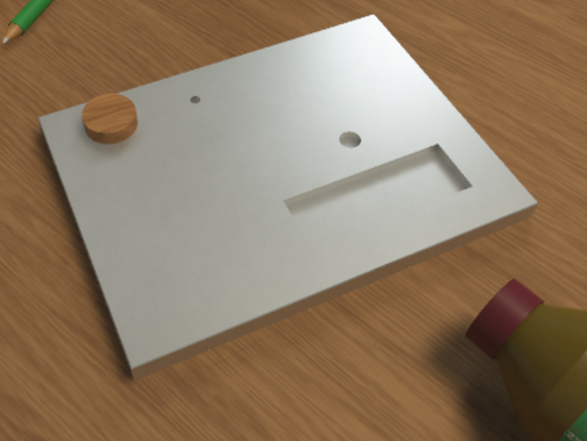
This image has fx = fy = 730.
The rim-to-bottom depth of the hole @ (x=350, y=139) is 4 mm.
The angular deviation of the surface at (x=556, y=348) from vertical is 50°.
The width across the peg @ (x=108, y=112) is 27 mm.
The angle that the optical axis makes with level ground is 55°.
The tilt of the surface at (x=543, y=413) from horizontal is 70°.
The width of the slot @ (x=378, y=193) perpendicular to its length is 29 mm.
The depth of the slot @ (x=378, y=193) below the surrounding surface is 5 mm.
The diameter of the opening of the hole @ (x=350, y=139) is 11 mm.
